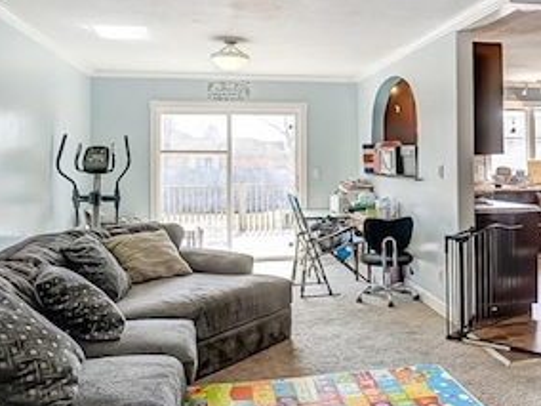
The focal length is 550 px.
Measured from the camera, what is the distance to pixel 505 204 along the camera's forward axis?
4.89m

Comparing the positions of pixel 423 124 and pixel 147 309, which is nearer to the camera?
pixel 147 309

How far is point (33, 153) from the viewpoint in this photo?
17.1 ft

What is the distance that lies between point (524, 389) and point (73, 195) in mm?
4969

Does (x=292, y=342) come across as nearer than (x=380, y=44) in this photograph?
Yes

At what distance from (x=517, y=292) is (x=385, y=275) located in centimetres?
146

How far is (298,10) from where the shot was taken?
4.19 meters

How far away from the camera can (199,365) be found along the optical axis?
11.9 ft

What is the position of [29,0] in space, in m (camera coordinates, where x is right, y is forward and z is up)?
(-1.67, 4.14, 1.45)

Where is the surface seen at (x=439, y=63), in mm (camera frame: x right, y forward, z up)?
(1510, 4660, 1239)

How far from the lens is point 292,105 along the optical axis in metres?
7.73

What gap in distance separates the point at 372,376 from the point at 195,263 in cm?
172

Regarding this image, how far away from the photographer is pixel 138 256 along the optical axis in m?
4.24

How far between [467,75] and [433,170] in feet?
3.26

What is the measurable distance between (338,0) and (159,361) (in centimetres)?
265

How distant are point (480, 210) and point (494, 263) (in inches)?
19.1

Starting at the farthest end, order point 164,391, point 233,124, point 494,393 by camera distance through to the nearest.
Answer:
point 233,124 > point 494,393 > point 164,391

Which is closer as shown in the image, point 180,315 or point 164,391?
point 164,391

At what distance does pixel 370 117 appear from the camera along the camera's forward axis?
23.5 feet

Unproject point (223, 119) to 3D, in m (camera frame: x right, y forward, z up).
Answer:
(-0.60, 7.86, 1.19)

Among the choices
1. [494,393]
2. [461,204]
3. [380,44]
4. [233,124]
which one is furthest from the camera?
[233,124]

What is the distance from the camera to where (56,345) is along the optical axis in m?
2.28

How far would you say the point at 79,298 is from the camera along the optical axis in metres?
2.93
